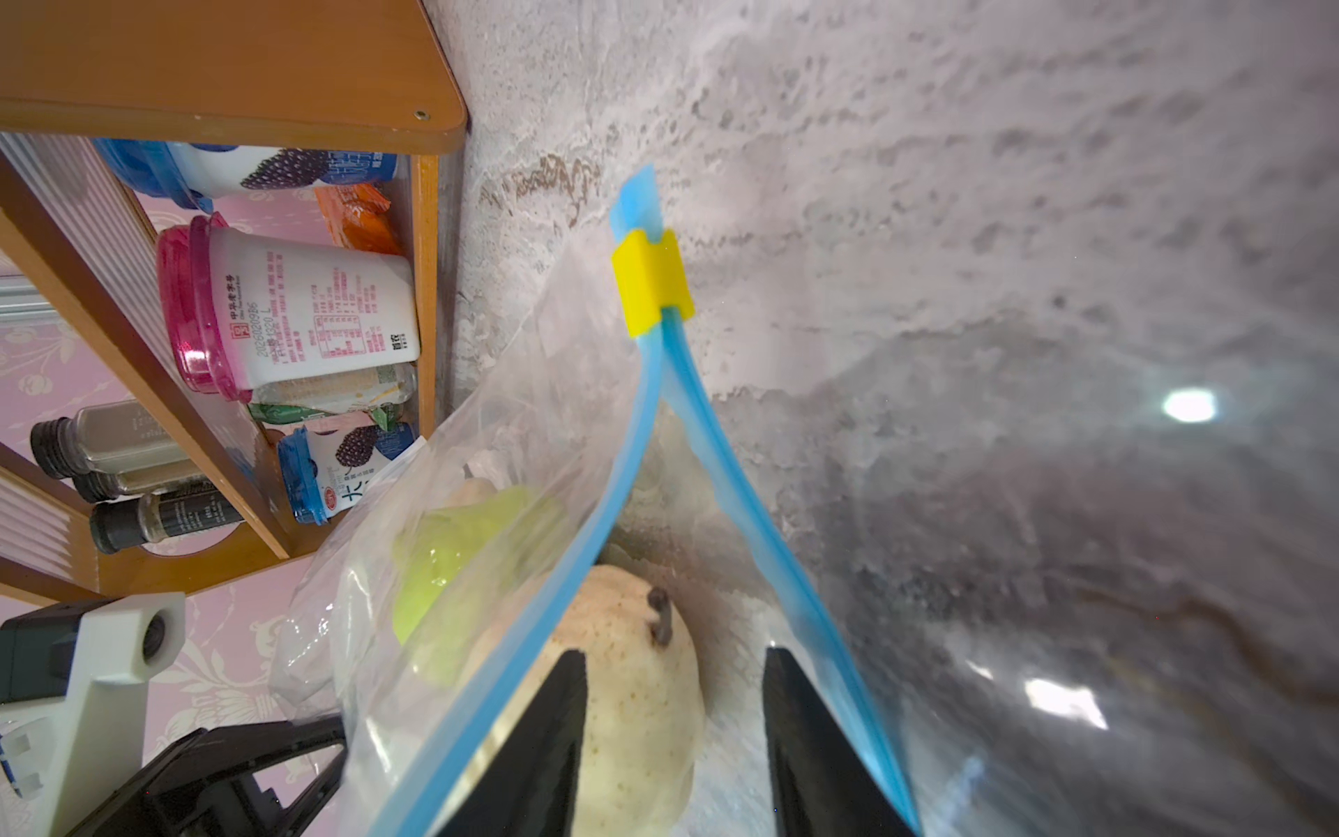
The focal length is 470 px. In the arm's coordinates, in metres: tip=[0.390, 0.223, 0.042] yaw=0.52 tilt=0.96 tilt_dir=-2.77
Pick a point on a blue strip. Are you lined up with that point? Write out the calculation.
Blue strip: pixel (844, 692)
Spot straight below the gripper: (777, 613)
Offset right in the picture ≈ 0.020 m
Offset up in the picture ≈ -0.003 m
Picture right, in the arm's axes = (cos(yaw), sin(yaw)) = (cos(0.52), sin(0.52)) = (0.868, 0.497)
Picture up, in the arm's axes = (-sin(yaw), cos(yaw)) = (-0.497, 0.868)
Move = offset right · picture right + offset up · picture up = 0.020 · (0.868, 0.497) + (-0.003) · (-0.497, 0.868) = (0.019, 0.007) m
New position = tip + move = (0.390, 0.223) + (0.019, 0.007) = (0.409, 0.230) m
Distance to move = √(0.019² + 0.007²) = 0.02025 m
Lined up (within 0.02 m)? 0.02025 ≥ 0.02, so no
